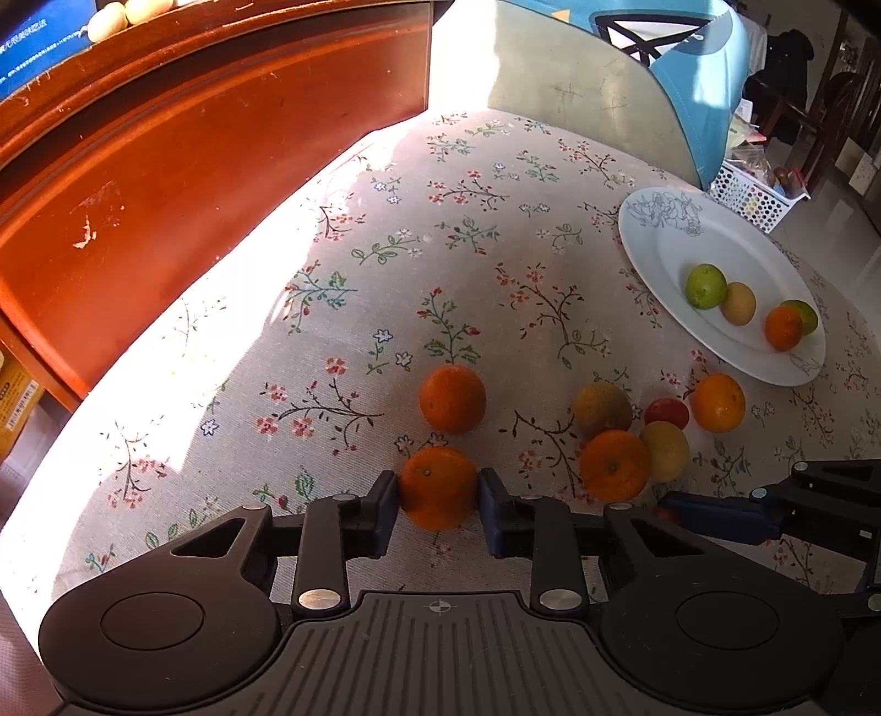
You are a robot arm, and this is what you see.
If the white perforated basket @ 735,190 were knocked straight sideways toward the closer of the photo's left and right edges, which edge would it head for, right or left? right
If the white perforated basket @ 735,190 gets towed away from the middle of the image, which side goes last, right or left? left
